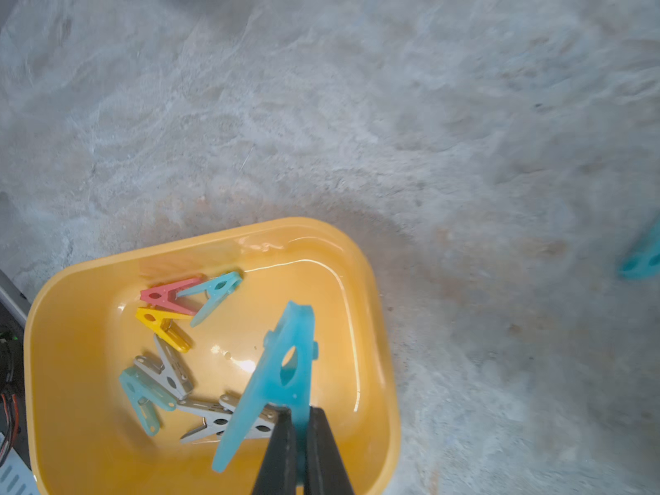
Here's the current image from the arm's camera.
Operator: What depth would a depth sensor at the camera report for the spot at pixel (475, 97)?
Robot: roughly 24.2 centimetres
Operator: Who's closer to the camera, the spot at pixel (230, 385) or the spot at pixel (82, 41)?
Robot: the spot at pixel (230, 385)
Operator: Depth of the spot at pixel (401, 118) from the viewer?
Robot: roughly 24.4 centimetres
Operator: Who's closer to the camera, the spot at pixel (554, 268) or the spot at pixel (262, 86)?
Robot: the spot at pixel (554, 268)
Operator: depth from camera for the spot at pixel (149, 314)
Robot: roughly 22.2 centimetres
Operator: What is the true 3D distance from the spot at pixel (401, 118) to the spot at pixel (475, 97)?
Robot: roughly 5.8 centimetres
